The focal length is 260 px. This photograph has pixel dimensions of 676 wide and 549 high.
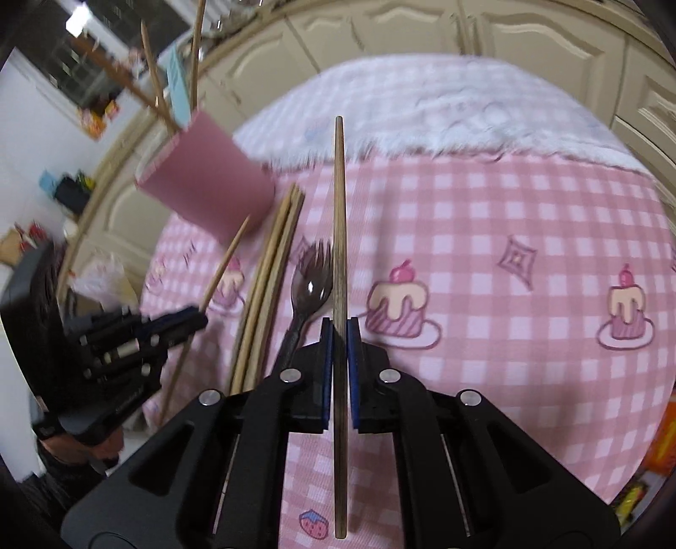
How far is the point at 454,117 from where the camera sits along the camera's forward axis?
18.1 cm

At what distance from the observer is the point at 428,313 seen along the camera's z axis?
13.9 centimetres

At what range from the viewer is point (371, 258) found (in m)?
0.17

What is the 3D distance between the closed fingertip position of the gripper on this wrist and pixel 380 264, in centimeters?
5.4

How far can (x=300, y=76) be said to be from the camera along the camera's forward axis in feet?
3.32

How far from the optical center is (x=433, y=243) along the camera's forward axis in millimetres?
154

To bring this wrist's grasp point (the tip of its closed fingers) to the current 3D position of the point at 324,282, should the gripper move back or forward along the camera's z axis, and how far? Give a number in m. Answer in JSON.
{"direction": "forward", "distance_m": 0.041}

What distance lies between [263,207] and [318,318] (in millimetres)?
117

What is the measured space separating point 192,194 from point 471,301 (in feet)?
0.67

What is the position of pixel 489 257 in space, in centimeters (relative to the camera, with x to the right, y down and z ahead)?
(8.7, -0.1, 13.5)

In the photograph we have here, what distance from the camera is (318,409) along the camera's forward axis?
67 mm

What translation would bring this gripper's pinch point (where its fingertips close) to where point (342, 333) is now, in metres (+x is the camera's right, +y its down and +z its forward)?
(0.000, -0.003, -0.013)

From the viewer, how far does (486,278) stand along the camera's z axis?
0.432 ft

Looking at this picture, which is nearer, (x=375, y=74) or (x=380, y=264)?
(x=380, y=264)

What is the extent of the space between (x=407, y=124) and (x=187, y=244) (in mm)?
270

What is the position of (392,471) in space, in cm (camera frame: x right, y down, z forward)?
(2.9, 11.7, 10.7)

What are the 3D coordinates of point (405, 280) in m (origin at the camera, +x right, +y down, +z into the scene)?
(0.039, 0.012, 0.152)

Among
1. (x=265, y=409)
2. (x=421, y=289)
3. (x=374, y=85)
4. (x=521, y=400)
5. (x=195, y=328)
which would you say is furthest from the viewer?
(x=374, y=85)

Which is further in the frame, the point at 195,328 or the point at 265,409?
the point at 195,328

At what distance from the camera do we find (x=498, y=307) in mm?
123

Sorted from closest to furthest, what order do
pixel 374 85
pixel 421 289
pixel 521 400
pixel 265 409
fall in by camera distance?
pixel 265 409
pixel 521 400
pixel 421 289
pixel 374 85

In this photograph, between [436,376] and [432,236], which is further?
[432,236]

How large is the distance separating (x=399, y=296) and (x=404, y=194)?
73 millimetres

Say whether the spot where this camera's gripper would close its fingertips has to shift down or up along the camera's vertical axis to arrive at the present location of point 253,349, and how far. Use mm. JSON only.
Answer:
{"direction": "down", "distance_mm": 26}

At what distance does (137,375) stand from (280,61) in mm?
1260

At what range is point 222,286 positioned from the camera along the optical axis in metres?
0.22

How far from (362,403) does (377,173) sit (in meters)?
0.17
